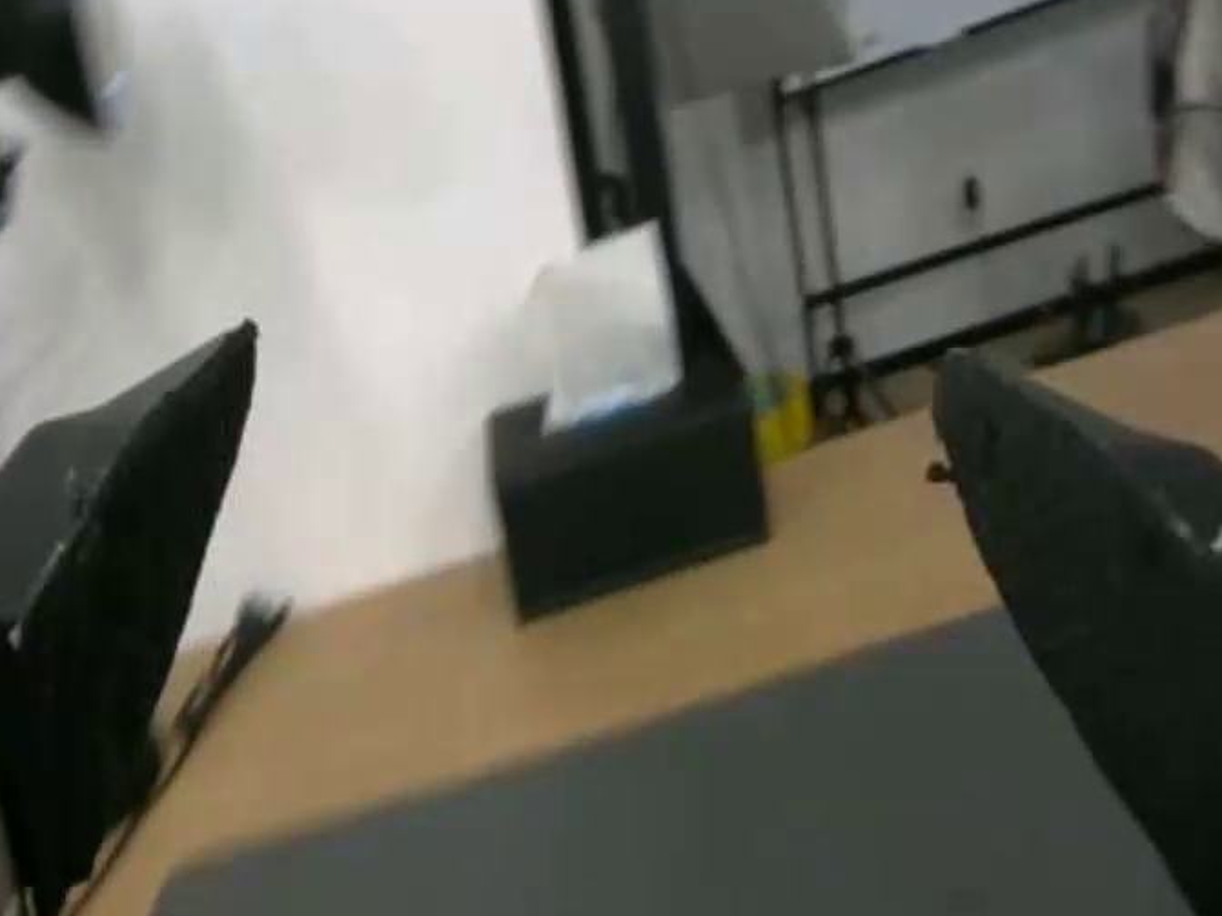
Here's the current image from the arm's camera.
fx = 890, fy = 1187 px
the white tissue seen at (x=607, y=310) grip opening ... 0.10 meters
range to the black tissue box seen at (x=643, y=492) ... 0.66 meters
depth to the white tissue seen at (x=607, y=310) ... 0.68 meters
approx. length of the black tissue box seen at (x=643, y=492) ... 0.19 meters
